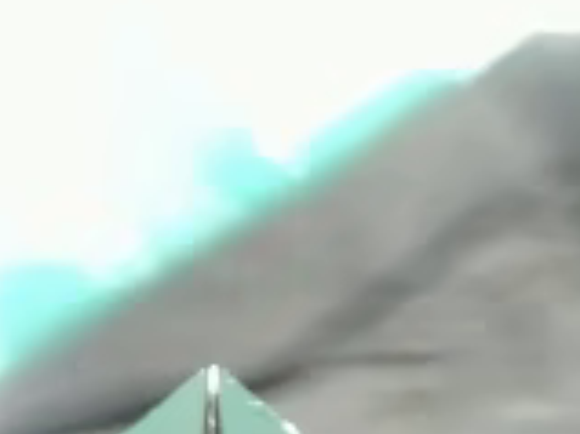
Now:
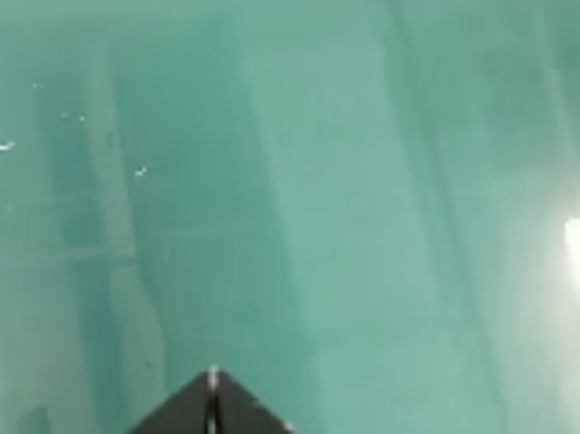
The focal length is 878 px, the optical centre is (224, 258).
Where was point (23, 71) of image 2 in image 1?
out of view
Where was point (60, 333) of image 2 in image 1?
out of view
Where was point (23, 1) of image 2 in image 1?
out of view
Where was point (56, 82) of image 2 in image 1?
out of view
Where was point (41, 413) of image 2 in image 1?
out of view
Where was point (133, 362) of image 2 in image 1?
out of view
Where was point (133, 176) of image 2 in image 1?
out of view
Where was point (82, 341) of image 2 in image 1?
out of view
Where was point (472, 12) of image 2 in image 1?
out of view
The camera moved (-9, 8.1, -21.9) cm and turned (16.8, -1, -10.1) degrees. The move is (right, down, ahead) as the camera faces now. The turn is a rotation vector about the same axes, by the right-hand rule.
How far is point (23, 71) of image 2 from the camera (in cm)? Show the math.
In image 1: out of view, so can't triangulate
Estimated depth ≈ 47.5 cm
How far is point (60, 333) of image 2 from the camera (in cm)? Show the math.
In image 1: out of view, so can't triangulate
Estimated depth ≈ 44.8 cm
